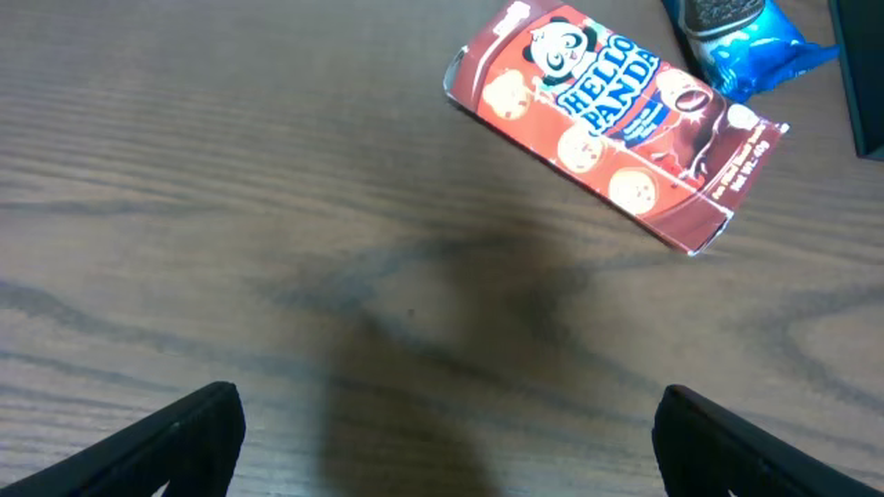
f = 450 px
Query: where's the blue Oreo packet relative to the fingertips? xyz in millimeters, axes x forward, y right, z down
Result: (128, 155, -133)
